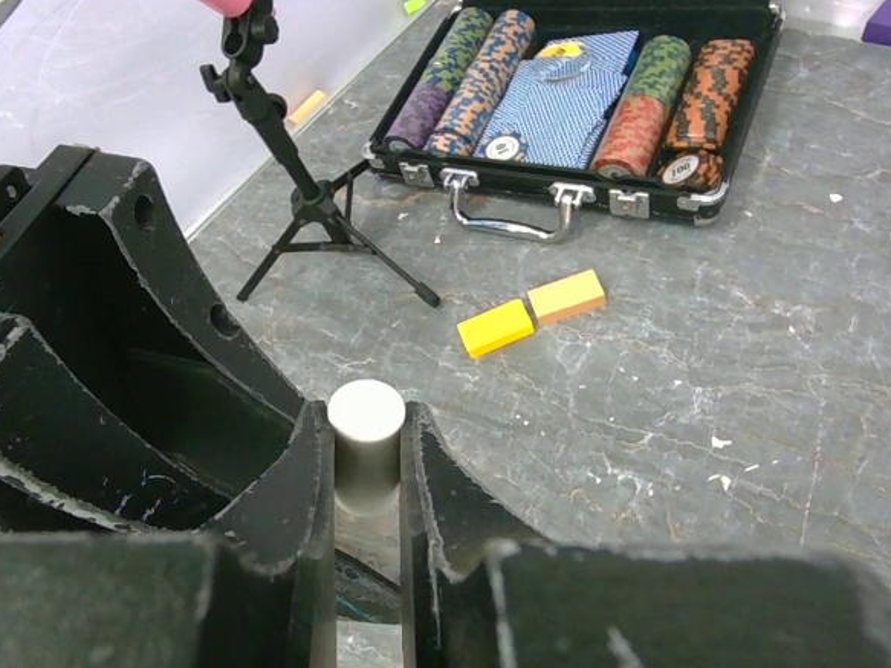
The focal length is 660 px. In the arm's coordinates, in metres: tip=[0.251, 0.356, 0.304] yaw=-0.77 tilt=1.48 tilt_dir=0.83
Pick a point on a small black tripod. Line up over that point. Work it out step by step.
Small black tripod: at (251, 31)
Going straight down, the gripper lands at: (545, 637)
Offset right in the picture ≈ -0.113 m
Offset up in the picture ≈ 0.332 m
Picture right, in the arm's axes = (cos(yaw), sin(yaw)) = (cos(-0.77), sin(-0.77)) = (0.718, -0.696)
Picture up, in the arm's axes = (-sin(yaw), cos(yaw)) = (0.696, 0.718)
Move = offset right × picture right + offset up × picture up = -0.113 × (0.718, -0.696) + 0.332 × (0.696, 0.718) = (0.150, 0.317) m
New position = tip + move = (0.251, 0.356) + (0.150, 0.317) = (0.401, 0.673) m
Length of the move = √(0.150² + 0.317²) = 0.351 m
Already lined up (within 0.02 m)? 0.351 ≥ 0.02, so no
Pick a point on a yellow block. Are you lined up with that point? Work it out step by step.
Yellow block: at (494, 329)
Going straight down, the gripper lands at: (545, 637)
Offset right in the picture ≈ -0.007 m
Offset up in the picture ≈ 0.207 m
Picture right, in the arm's axes = (cos(yaw), sin(yaw)) = (cos(-0.77), sin(-0.77)) = (0.718, -0.696)
Picture up, in the arm's axes = (-sin(yaw), cos(yaw)) = (0.696, 0.718)
Move = offset right × picture right + offset up × picture up = -0.007 × (0.718, -0.696) + 0.207 × (0.696, 0.718) = (0.139, 0.153) m
New position = tip + move = (0.251, 0.356) + (0.139, 0.153) = (0.390, 0.509) m
Length of the move = √(0.139² + 0.153²) = 0.207 m
Lined up (within 0.02 m)? 0.207 ≥ 0.02, so no
